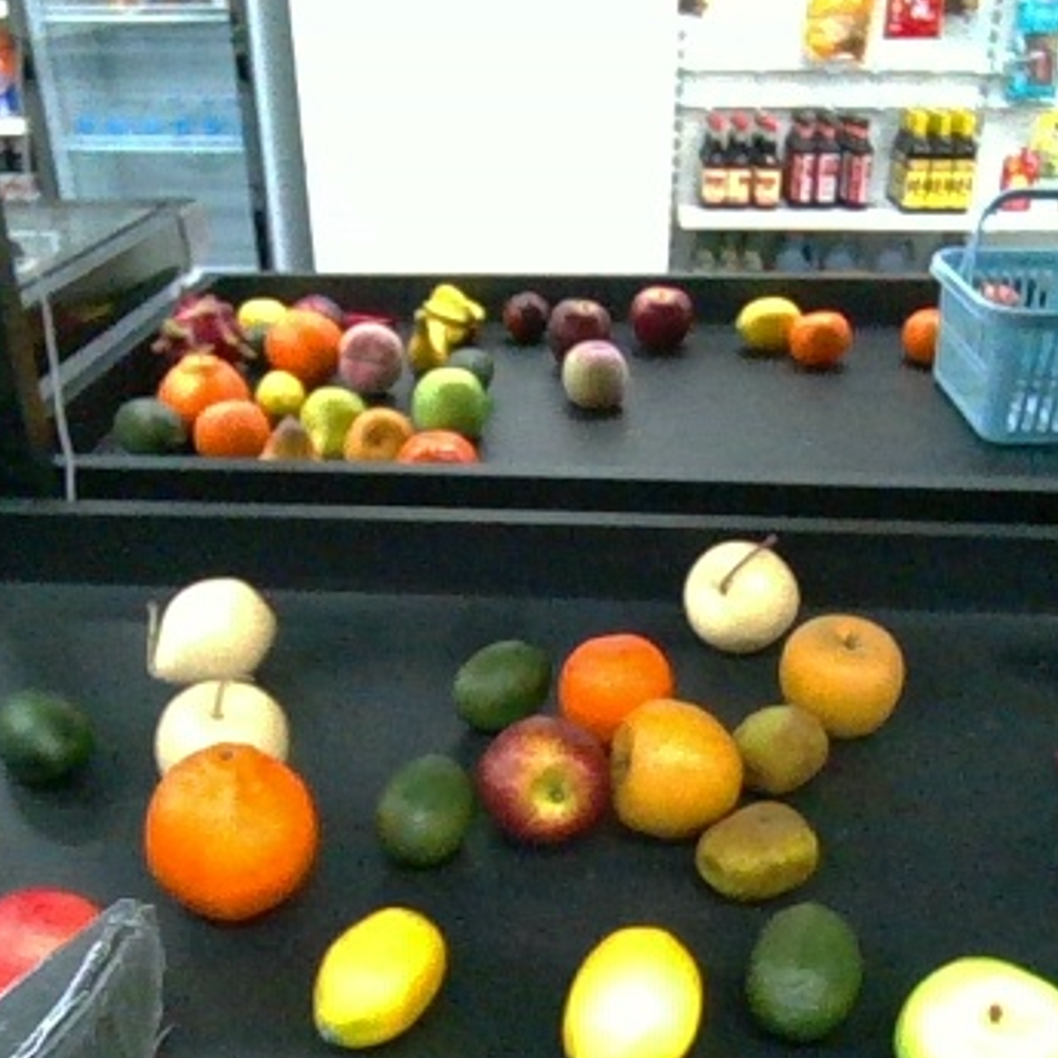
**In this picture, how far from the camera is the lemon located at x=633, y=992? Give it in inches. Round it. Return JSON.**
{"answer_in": 23}

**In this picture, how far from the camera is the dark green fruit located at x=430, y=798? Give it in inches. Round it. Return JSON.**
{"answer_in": 29}

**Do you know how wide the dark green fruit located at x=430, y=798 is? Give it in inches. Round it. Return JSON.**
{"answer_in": 2}

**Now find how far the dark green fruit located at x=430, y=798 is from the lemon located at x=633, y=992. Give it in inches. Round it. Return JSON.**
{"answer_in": 8}

